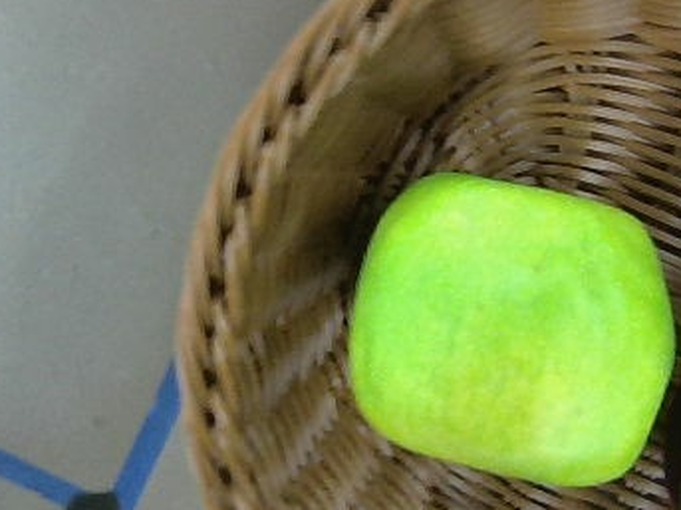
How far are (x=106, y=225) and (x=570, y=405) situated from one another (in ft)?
0.523

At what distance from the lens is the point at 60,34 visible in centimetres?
28.4

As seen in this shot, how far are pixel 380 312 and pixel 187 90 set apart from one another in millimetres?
105

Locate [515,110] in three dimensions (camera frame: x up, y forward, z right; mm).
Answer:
(42, 269, 51)

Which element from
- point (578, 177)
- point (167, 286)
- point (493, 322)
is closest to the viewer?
point (493, 322)

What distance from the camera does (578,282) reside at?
0.216 meters

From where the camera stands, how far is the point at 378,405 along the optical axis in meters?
0.231

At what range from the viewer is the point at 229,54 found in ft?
0.924

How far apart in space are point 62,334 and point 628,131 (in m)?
0.193

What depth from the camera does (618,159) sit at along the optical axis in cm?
27.2

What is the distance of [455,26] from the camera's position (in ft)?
0.754

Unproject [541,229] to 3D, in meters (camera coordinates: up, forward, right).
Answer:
(0.006, 0.220, 0.048)

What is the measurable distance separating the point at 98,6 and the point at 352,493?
16.7 cm

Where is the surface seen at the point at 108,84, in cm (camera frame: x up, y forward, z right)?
(5.4, 28.7, -7.3)

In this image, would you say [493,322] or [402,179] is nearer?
[493,322]

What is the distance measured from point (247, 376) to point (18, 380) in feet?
0.375

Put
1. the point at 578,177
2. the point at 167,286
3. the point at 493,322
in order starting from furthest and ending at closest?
1. the point at 167,286
2. the point at 578,177
3. the point at 493,322

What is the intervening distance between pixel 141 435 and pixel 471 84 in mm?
162

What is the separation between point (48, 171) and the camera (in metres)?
0.296

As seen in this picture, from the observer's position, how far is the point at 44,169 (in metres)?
0.296

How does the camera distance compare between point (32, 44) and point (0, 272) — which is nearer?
point (32, 44)

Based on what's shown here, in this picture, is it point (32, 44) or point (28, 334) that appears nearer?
point (32, 44)

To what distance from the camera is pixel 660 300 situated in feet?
0.735
